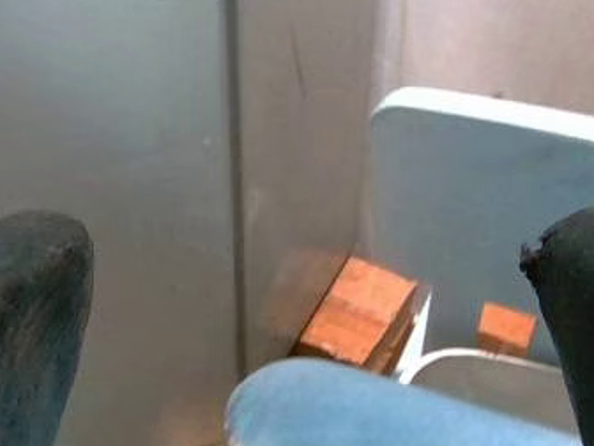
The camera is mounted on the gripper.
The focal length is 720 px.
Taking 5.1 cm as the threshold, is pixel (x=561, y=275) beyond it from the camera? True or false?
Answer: true
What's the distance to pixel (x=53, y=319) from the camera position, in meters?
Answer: 0.080
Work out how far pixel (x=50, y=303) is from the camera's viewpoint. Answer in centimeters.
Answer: 7.9
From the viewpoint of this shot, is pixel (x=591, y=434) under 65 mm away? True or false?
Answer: false
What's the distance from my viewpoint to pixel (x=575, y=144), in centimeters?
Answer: 48.8
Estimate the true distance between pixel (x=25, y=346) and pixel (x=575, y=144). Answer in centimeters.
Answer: 47.2
